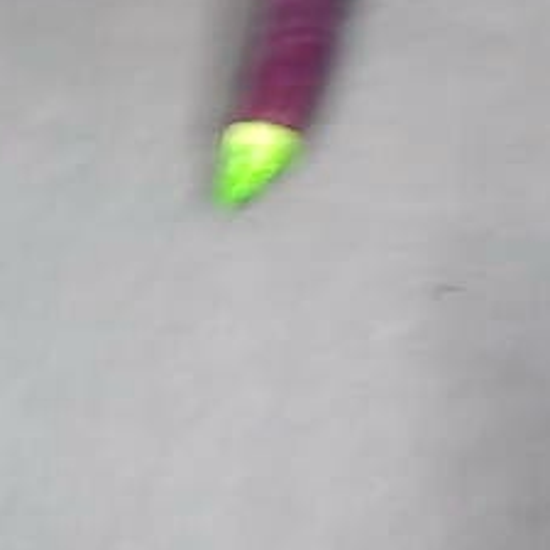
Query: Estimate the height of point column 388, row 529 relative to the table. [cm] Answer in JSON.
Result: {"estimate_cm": 0.0}
